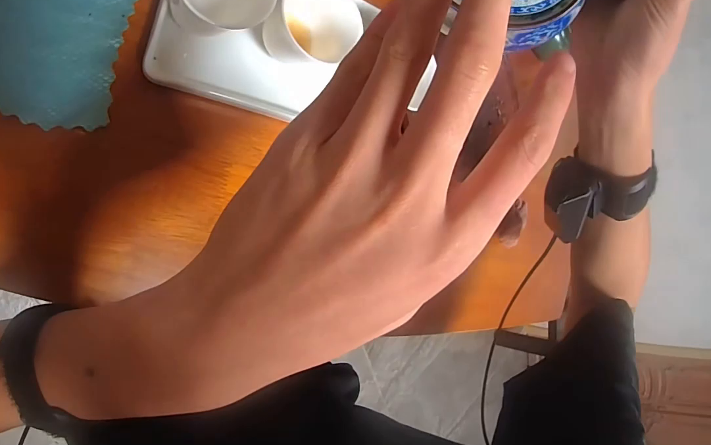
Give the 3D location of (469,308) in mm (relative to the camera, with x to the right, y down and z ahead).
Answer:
(140, 104, 468)

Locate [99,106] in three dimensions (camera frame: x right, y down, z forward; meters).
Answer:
(-0.148, -0.065, 0.195)

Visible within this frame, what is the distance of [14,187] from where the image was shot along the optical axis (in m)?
0.169

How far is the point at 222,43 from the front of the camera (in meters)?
0.240

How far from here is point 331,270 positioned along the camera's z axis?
127 mm

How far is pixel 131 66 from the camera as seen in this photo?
20.4cm

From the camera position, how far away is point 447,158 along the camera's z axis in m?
0.120

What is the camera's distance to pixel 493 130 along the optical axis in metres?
0.446

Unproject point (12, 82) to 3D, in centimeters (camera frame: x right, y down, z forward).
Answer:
(-19.1, -7.4, 15.7)

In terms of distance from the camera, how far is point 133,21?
0.659 feet

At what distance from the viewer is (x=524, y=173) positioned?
12.8 centimetres

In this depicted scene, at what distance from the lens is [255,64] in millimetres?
257
